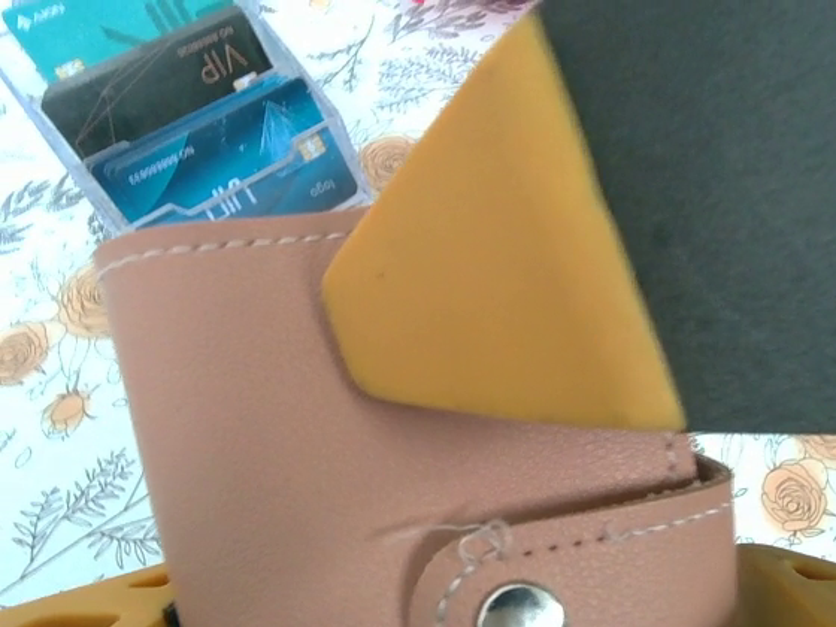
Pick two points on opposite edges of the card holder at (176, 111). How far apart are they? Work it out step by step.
Actual size: about 11.1 cm
Edges: (33, 122), (319, 90)
Size in the image = sqrt((319 - 33)^2 + (122 - 90)^2) = 288 px
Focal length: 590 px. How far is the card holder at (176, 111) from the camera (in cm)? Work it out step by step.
Depth = focal length * actual size / size in the image = 590 * 11.1 / 288 = 22.7 cm
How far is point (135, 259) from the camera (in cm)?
6.8
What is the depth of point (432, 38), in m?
0.34
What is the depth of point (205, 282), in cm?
6.8
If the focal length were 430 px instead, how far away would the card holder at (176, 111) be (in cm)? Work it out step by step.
Depth = focal length * actual size / size in the image = 430 * 11.1 / 288 = 16.6 cm
